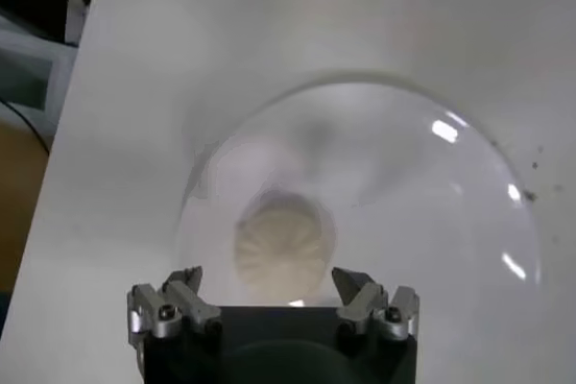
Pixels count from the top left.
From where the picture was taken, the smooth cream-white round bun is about thirty-one centimetres away.
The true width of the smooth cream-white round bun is eight centimetres.
